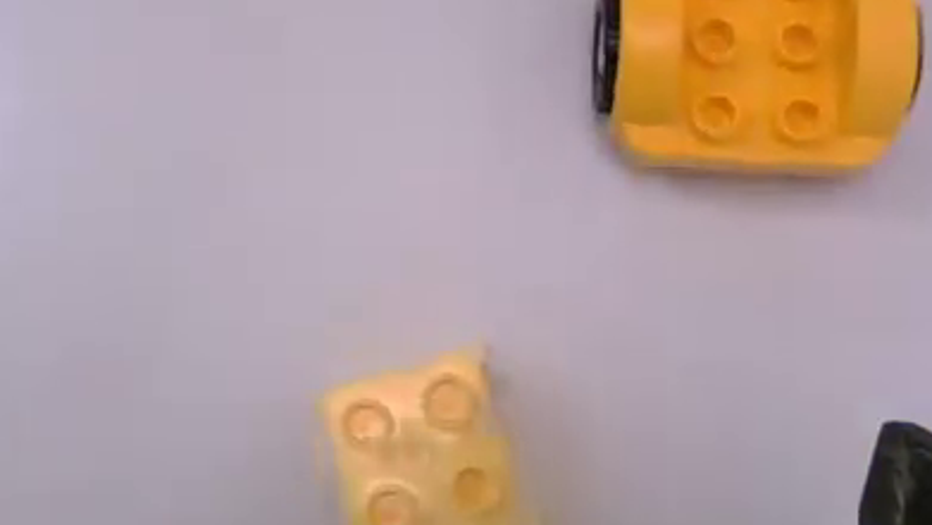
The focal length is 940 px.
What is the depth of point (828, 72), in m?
0.184
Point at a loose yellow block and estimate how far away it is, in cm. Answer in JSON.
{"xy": [435, 490], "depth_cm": 16.9}
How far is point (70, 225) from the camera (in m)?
0.211
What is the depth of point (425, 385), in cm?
17.3
